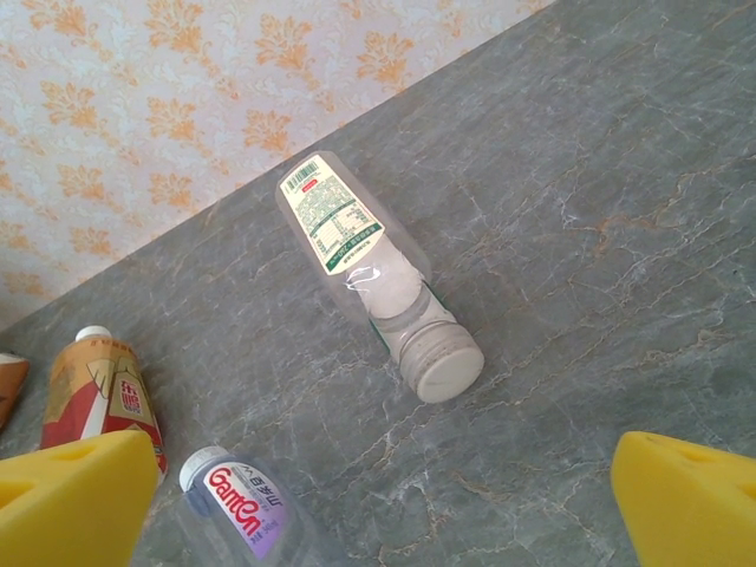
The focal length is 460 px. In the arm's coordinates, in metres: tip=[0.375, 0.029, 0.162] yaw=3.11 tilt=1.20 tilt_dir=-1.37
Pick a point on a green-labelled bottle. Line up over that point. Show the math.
Green-labelled bottle: at (378, 272)
Going straight down, the gripper lands at: (562, 554)
Error right in the picture ≈ -0.053 m
Error up in the picture ≈ 0.133 m
Picture right, in the arm's axes = (cos(yaw), sin(yaw)) = (cos(3.11), sin(3.11)) = (-1.000, 0.032)
Picture up, in the arm's axes = (-sin(yaw), cos(yaw)) = (-0.032, -1.000)
Move = error right × picture right + error up × picture up = -0.053 × (-1.000, 0.032) + 0.133 × (-0.032, -1.000) = (0.049, -0.135) m
Goal = tip + move = (0.375, 0.029) + (0.049, -0.135) = (0.424, -0.106) m
Length of the move = √(0.049² + (-0.135)²) = 0.144 m
Lined up before the move (within 0.02 m)? 0.144 ≥ 0.02, so no
